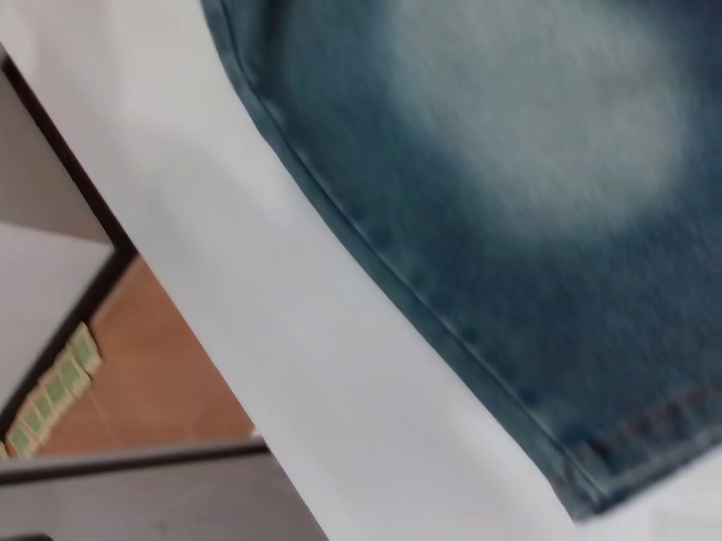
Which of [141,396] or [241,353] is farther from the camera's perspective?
[141,396]

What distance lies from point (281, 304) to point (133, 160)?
15.1 cm

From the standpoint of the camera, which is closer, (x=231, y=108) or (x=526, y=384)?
(x=526, y=384)

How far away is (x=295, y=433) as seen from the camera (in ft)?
1.068

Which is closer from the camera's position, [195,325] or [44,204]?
[195,325]

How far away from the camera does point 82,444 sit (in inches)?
60.76

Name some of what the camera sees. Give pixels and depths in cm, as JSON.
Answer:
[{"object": "leg", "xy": [474, 225], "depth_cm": 28.9}]

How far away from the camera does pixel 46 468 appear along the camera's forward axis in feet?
1.780

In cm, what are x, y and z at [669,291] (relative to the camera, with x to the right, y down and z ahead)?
(10.7, 0.7, 24.5)

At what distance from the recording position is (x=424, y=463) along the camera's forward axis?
0.944ft

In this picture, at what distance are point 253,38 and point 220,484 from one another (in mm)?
413

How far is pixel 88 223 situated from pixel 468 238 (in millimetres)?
1374

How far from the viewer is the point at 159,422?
1.424m

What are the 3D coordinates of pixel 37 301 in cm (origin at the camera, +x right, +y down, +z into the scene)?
(-71.6, 6.4, 149.3)

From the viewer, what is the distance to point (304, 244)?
1.108 ft

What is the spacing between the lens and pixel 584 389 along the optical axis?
256mm

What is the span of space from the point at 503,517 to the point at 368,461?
64 mm

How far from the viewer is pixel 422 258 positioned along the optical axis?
300 millimetres
